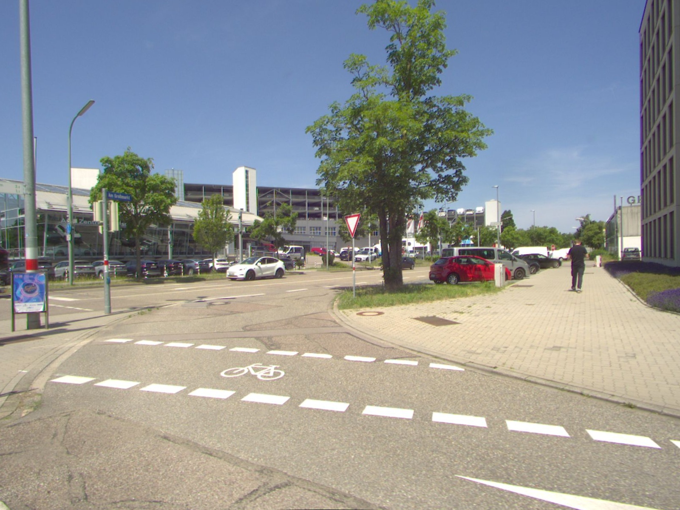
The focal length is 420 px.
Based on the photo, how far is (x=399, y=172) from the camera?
16.6 meters

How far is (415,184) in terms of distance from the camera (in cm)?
1662

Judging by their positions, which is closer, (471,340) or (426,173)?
(471,340)

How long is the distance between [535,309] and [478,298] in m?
3.10

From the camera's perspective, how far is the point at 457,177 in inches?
660

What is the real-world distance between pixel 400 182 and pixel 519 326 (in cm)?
689

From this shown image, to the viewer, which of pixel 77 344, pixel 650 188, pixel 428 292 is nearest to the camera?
pixel 77 344

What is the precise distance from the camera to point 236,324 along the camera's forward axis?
9835 mm

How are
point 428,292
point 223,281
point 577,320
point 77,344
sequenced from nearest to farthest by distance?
point 77,344
point 577,320
point 428,292
point 223,281

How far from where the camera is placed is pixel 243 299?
625 inches

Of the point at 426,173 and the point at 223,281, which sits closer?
the point at 426,173

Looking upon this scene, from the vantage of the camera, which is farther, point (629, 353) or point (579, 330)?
point (579, 330)

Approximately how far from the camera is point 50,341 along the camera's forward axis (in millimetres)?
7788

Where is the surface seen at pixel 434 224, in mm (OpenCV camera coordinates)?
(13917, -4343, 62012)

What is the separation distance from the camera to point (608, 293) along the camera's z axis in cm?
1488

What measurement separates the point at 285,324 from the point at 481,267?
1356cm

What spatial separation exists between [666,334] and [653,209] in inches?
1406

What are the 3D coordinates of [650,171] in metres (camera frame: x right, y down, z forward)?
(27.94, -7.28, 38.85)

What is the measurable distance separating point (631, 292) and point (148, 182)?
24872 millimetres

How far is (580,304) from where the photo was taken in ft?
39.5

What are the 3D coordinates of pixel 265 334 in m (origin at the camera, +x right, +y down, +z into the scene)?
(-1.56, 1.61, 8.69)

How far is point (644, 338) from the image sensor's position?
7.63m

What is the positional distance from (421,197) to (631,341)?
26.1 feet
